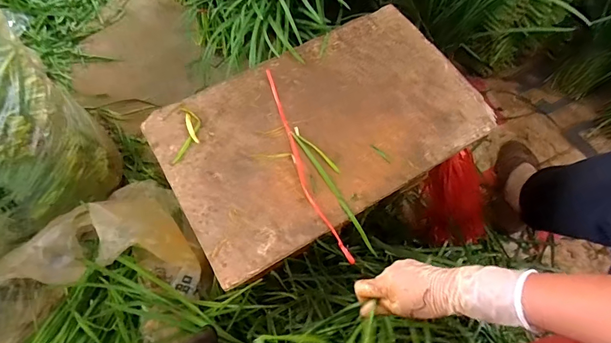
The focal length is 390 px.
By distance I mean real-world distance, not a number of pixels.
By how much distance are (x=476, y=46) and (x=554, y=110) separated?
26.7 centimetres

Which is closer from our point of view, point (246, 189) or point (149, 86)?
point (246, 189)

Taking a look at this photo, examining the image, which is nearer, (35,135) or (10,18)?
(35,135)

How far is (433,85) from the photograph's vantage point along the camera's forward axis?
636 mm

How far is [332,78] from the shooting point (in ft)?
2.085

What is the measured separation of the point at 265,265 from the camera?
0.507 m

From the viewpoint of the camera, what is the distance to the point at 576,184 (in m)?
0.568

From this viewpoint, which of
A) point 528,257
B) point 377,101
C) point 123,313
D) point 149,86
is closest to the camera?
point 377,101

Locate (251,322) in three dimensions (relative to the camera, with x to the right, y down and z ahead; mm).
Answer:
(-98, 273, 711)

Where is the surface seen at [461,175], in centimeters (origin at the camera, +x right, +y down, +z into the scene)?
(25.0, 0.6, 63.1)

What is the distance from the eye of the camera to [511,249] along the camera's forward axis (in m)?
0.823

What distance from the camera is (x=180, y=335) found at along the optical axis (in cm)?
65.4

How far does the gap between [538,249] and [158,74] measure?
1008 millimetres

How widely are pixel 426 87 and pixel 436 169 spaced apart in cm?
13.3

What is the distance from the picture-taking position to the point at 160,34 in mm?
1123

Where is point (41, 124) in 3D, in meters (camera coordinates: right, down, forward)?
(-0.432, -0.077, 0.644)

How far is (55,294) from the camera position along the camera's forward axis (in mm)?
732

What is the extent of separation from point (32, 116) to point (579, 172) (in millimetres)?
832

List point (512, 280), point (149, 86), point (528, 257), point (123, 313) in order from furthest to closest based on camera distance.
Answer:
point (149, 86) → point (528, 257) → point (123, 313) → point (512, 280)

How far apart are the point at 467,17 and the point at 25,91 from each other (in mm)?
796

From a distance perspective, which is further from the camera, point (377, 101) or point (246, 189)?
point (377, 101)

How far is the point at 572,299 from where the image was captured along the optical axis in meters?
0.349

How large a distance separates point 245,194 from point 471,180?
0.365 metres
